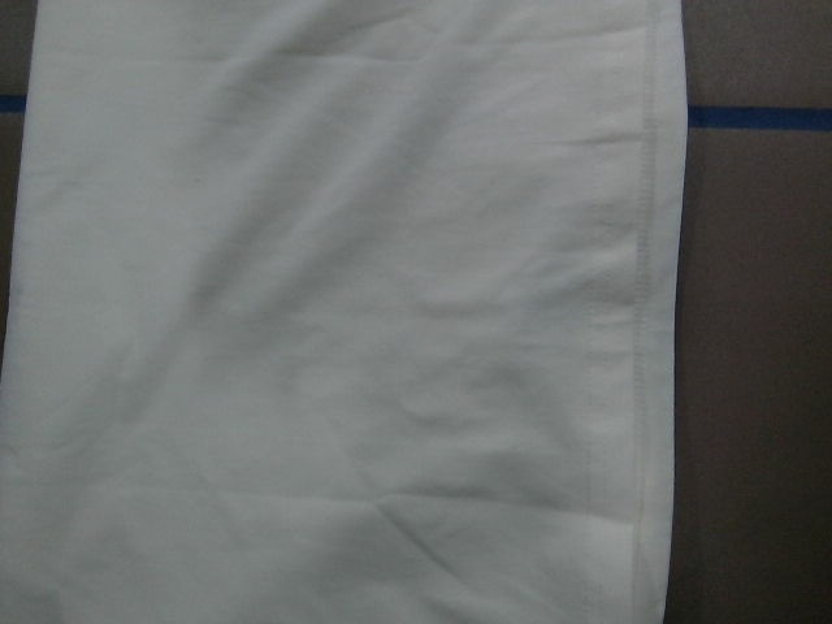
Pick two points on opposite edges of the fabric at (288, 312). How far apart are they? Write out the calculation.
Actual size: about 33.0 cm
Opposite edges: (11, 312), (672, 312)
Size in pixels = 672 - 11 = 661 px
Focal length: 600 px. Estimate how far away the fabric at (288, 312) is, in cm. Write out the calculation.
Distance = focal length * actual size / size in pixels = 600 * 33.0 / 661 = 30.0 cm
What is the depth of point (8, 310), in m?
0.317
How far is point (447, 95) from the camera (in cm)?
28.8
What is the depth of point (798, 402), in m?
0.255
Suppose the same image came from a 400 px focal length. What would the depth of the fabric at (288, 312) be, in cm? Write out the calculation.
Distance = focal length * actual size / size in pixels = 400 * 33.0 / 661 = 20.0 cm
